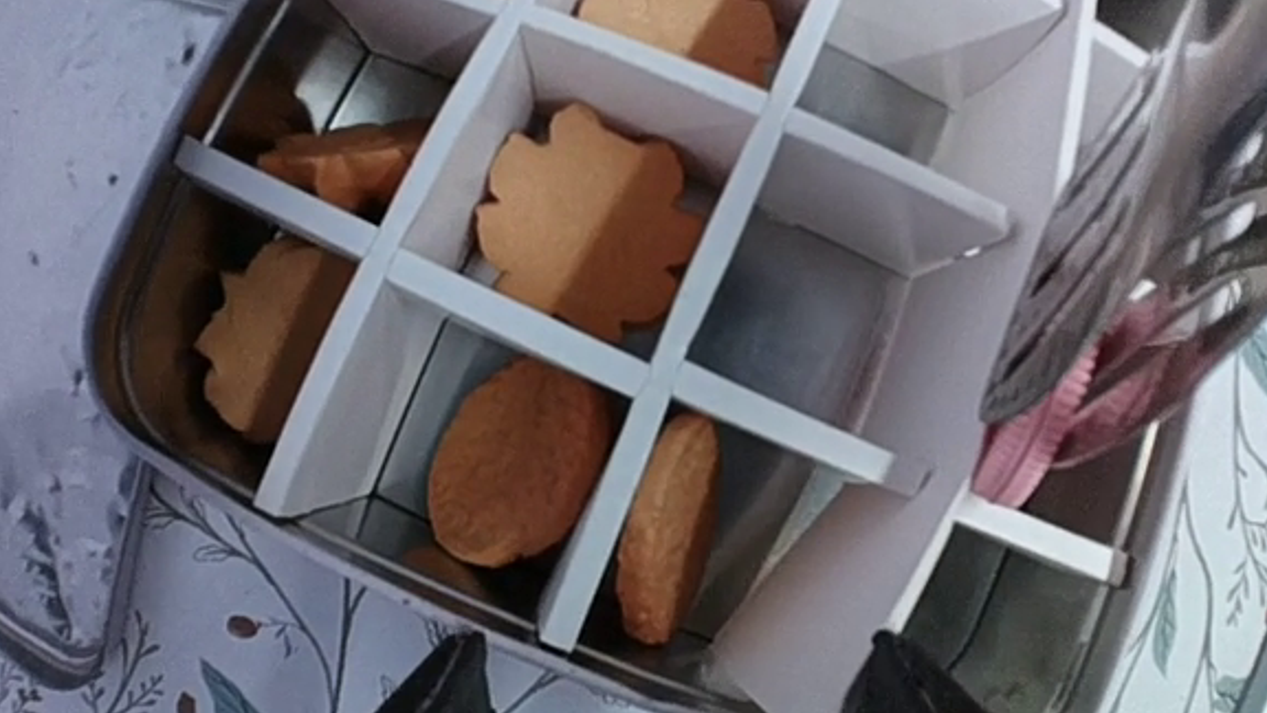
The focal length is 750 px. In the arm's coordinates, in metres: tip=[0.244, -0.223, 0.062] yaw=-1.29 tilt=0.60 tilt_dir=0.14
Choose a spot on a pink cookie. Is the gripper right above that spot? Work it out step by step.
Pink cookie: at (1023, 452)
Going straight down, the gripper lands at: (667, 628)
Error right in the image ~ 0.047 m
Error up in the image ~ 0.030 m
Image right, in the arm's axes = (cos(yaw), sin(yaw)) = (cos(-1.29), sin(-1.29)) = (0.277, -0.961)
Image up, in the arm's axes = (-sin(yaw), cos(yaw)) = (0.961, 0.277)
Move = error right * image right + error up * image up = 0.047 * (0.277, -0.961) + 0.030 * (0.961, 0.277) = (0.042, -0.037) m
Target = tip + move = (0.244, -0.223) + (0.042, -0.037) = (0.286, -0.260) m
Length of the move = sqrt(0.042**2 + (-0.037)**2) = 0.056 m
Lined up (within 0.02 m)? 0.056 >= 0.02, so no
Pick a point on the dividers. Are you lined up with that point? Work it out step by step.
Dividers: at (740, 203)
Going straight down, the gripper lands at: (667, 628)
Error right in the image ~ 0.010 m
Error up in the image ~ 0.068 m
Image right, in the arm's axes = (cos(yaw), sin(yaw)) = (cos(-1.29), sin(-1.29)) = (0.277, -0.961)
Image up, in the arm's axes = (-sin(yaw), cos(yaw)) = (0.961, 0.277)
Move = error right * image right + error up * image up = 0.010 * (0.277, -0.961) + 0.068 * (0.961, 0.277) = (0.068, 0.009) m
Target = tip + move = (0.244, -0.223) + (0.068, 0.009) = (0.312, -0.214) m
Length of the move = sqrt(0.068**2 + 0.009**2) = 0.069 m
Lined up (within 0.02 m)? 0.069 >= 0.02, so no
